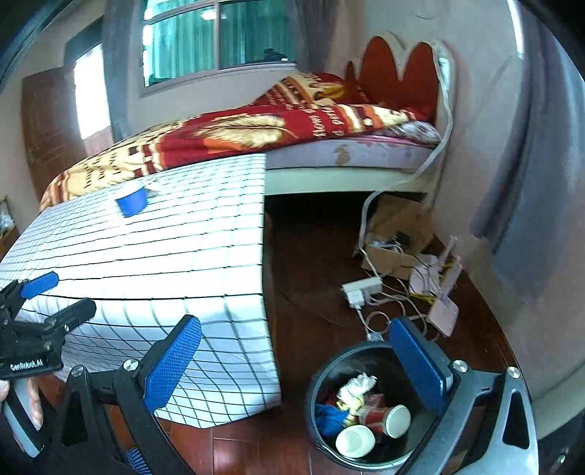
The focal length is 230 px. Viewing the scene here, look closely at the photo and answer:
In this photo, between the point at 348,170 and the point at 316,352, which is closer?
the point at 316,352

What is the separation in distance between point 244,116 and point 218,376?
77.2cm

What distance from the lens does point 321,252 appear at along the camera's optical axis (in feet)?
3.082

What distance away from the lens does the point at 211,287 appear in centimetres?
22.2

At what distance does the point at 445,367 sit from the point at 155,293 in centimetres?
26.4

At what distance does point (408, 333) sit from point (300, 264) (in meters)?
0.804

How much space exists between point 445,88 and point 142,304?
1.068 metres

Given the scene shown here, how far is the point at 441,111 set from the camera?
0.622 meters

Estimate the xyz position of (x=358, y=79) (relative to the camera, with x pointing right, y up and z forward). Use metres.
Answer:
(0.475, 1.289, 1.251)

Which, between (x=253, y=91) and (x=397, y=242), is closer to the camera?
(x=397, y=242)

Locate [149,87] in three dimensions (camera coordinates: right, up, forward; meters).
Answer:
(-1.428, 1.618, 1.400)

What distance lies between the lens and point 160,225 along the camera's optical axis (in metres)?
0.330

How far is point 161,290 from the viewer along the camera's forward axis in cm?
21.9

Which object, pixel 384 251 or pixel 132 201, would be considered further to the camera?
pixel 384 251

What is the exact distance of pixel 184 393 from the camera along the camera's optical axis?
1.290 ft

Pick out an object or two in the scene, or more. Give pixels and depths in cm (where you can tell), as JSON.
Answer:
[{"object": "router", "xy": [444, 311], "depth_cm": 62.0}, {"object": "cardboard box", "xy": [399, 234], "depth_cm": 92.6}, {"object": "power strip", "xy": [362, 289], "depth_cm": 70.7}, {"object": "grey curtain", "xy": [530, 205]}, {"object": "bed", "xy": [293, 124], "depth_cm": 62.8}, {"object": "black trash bin", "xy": [325, 380]}]

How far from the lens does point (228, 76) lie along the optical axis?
1511 millimetres

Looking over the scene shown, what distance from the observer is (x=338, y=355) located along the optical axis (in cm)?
35.4
